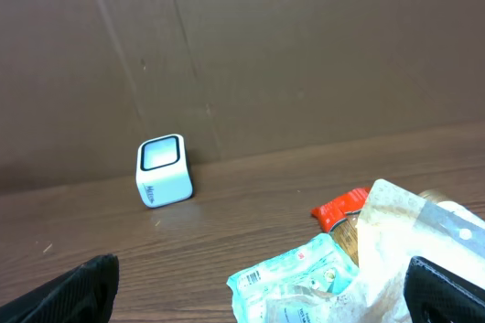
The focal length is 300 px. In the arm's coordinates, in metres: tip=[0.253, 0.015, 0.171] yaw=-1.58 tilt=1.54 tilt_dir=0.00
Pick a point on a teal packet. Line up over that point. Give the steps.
Teal packet: pixel (316, 266)
Spot straight below the gripper: below the picture
Error right in the picture ≈ 0.025 m
Error up in the picture ≈ 0.149 m
Picture right, in the arm's axes = (cos(yaw), sin(yaw)) = (cos(-1.58), sin(-1.58)) = (-0.009, -1.000)
Picture up, in the arm's axes = (-sin(yaw), cos(yaw)) = (1.000, -0.009)
Move = error right · picture right + error up · picture up = 0.025 · (-0.009, -1.000) + 0.149 · (1.000, -0.009) = (0.149, -0.026) m
New position = tip + move = (0.253, 0.015) + (0.149, -0.026) = (0.402, -0.011) m
Length of the move = √(0.149² + (-0.026)²) = 0.151 m
Lined up before the move (within 0.02 m)? 0.151 ≥ 0.02, so no
